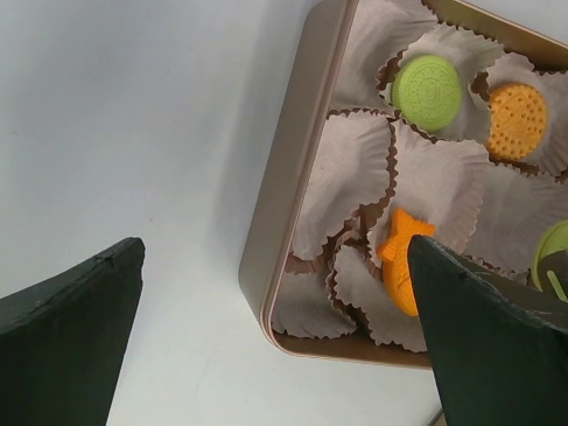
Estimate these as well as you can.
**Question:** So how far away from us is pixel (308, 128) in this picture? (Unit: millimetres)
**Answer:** Approximately 203 millimetres

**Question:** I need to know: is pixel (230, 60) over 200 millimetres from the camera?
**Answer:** Yes

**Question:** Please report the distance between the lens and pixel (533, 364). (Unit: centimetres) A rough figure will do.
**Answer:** Approximately 8 centimetres

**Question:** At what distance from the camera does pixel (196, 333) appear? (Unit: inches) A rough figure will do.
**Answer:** Approximately 10 inches

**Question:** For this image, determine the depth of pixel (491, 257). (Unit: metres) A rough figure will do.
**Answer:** Approximately 0.29 metres

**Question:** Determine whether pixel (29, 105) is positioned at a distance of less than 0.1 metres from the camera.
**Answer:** No

